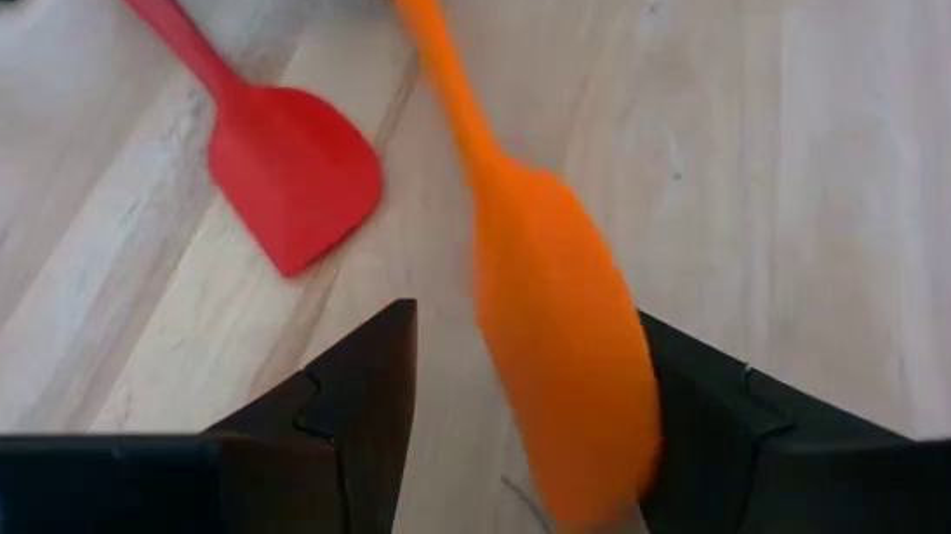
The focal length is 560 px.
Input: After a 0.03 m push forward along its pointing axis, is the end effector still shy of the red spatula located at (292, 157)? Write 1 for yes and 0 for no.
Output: 1
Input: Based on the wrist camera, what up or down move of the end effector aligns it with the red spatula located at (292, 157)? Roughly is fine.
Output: up by 0.02 m
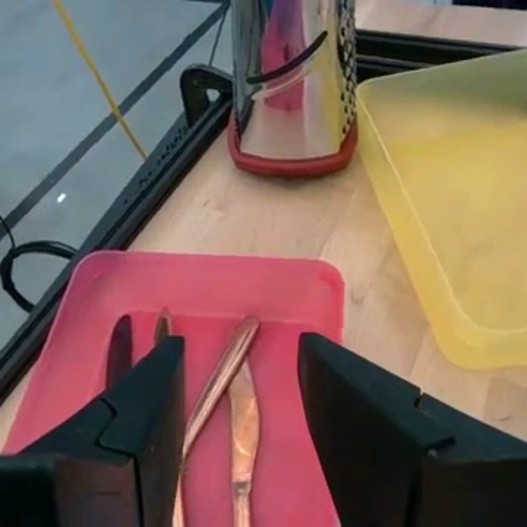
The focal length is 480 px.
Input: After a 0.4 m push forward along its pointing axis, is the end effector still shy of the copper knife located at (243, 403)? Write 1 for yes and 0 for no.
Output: 0
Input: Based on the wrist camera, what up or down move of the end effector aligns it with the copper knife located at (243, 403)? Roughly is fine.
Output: down by 0.14 m
